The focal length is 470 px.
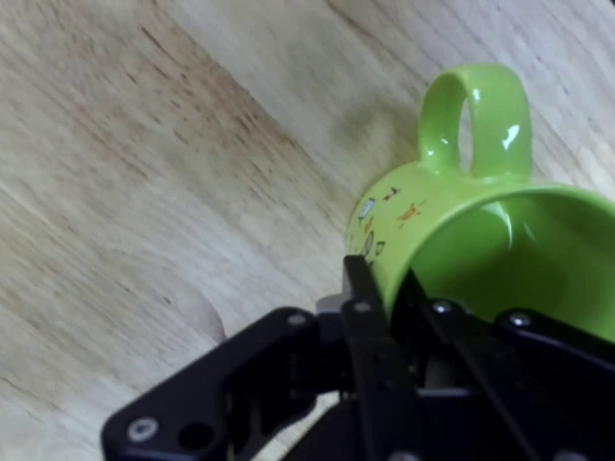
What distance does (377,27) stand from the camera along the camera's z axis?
0.207 meters

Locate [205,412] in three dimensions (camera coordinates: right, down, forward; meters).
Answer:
(-0.019, 0.034, 0.088)

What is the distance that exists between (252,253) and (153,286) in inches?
2.07

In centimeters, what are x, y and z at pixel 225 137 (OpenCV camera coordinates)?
(-3.8, -4.3, 21.5)

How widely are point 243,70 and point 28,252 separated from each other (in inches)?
5.33

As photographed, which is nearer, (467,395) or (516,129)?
(467,395)

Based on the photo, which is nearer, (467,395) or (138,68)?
(467,395)

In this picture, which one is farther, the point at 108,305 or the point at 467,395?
the point at 108,305

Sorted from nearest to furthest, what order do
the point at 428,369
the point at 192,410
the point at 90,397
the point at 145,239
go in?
the point at 192,410, the point at 428,369, the point at 145,239, the point at 90,397

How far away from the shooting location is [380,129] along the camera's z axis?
0.218 m

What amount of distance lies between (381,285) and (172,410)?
77mm

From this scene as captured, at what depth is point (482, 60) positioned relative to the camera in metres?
0.212

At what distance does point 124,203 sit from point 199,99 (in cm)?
6.1

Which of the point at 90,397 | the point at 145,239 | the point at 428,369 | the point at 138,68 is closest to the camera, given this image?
the point at 428,369

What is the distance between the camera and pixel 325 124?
216mm

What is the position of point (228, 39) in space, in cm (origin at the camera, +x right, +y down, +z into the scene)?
(-3.5, -8.3, 20.4)

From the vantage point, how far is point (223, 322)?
239 mm

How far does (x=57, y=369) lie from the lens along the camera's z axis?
0.241 meters

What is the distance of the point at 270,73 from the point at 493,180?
110mm

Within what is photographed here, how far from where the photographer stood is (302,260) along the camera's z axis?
0.763ft

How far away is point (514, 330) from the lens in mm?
118

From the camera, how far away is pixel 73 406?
248 mm

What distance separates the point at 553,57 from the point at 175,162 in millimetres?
177
